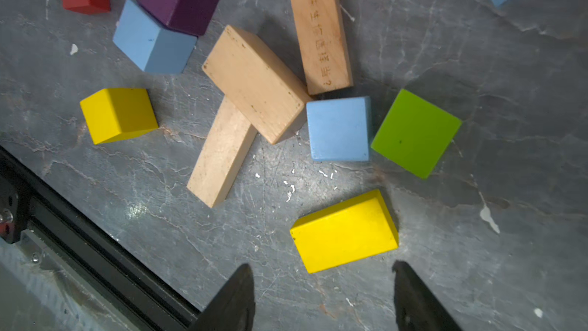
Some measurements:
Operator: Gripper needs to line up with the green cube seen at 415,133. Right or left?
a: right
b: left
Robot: a
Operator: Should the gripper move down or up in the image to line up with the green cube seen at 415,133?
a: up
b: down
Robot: a
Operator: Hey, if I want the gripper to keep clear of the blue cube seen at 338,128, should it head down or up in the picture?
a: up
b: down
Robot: b
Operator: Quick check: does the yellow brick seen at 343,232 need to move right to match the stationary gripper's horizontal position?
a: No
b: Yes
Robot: a
